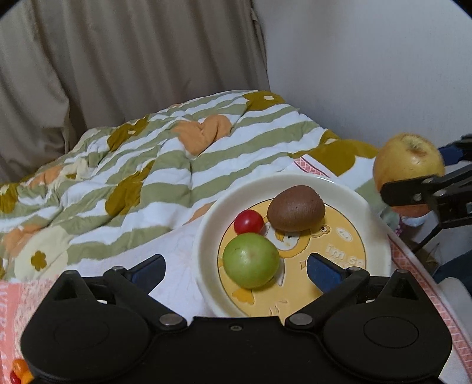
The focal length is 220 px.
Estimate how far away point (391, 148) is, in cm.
14.0
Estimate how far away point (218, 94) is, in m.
1.096
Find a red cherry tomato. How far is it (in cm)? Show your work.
Pixel: (248, 222)
Edge pixels: (233, 222), (263, 220)
Size in pixels = sqrt((263 - 233)**2 + (222 - 220)**2) = 30 px
Physical size ~ 3.2 cm
Distance = focal length * physical size / size in pixels = 220 * 3.2 / 30 = 23.5 cm
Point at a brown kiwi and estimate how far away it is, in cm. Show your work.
Pixel: (296, 207)
Edge pixels: (266, 216), (324, 203)
Size in pixels = sqrt((324 - 266)**2 + (216 - 203)**2) = 59 px
Physical size ~ 6.5 cm
Distance = focal length * physical size / size in pixels = 220 * 6.5 / 59 = 24.2 cm
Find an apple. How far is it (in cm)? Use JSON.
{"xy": [409, 165], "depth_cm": 12.3}
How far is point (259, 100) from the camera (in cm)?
90.3
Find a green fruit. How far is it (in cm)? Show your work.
Pixel: (250, 260)
Edge pixels: (230, 240), (270, 280)
Size in pixels = sqrt((270 - 230)**2 + (280 - 240)**2) = 57 px
Physical size ~ 5.1 cm
Distance = focal length * physical size / size in pixels = 220 * 5.1 / 57 = 19.7 cm
